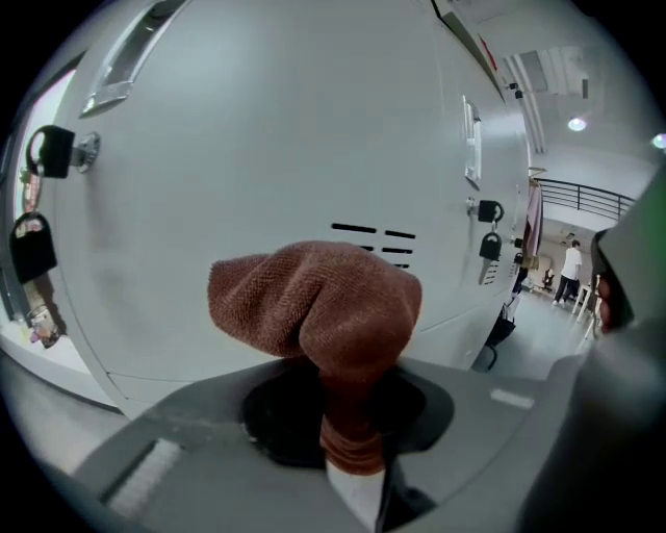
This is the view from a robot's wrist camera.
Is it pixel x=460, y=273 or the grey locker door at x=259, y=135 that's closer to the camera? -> grey locker door at x=259, y=135
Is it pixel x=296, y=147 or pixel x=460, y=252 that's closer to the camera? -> pixel x=296, y=147
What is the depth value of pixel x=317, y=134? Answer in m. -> 0.063
